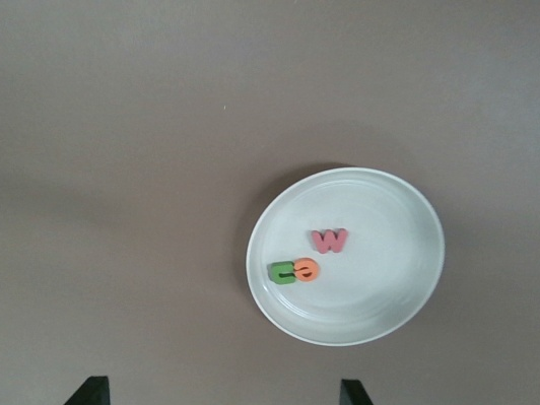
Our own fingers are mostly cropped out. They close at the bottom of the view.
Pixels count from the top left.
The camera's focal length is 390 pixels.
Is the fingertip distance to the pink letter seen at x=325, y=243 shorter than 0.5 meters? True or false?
true
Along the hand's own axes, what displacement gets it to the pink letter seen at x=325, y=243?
right: 0.086 meters, up: 0.034 meters, forward: 0.246 meters
